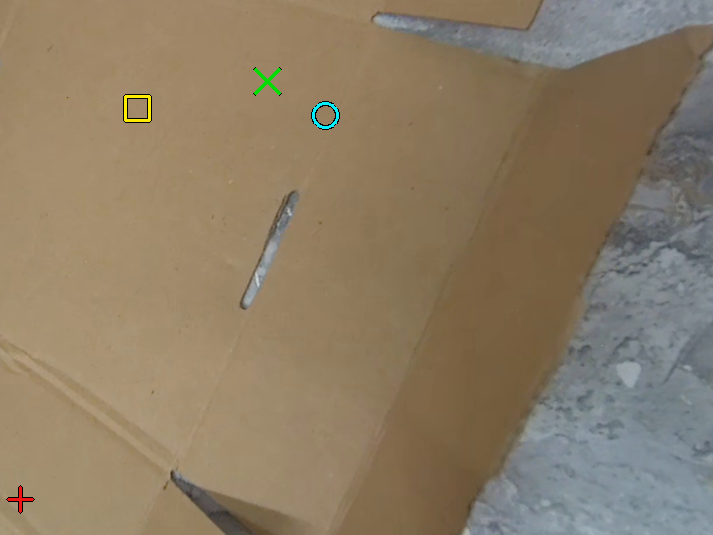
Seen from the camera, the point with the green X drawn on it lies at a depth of eight inches.
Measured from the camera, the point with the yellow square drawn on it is eight inches away.
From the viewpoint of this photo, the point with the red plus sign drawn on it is eight inches away.
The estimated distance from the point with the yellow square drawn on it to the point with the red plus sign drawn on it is six inches.
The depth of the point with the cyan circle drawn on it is eight inches.
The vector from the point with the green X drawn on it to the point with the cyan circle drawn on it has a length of one inch.
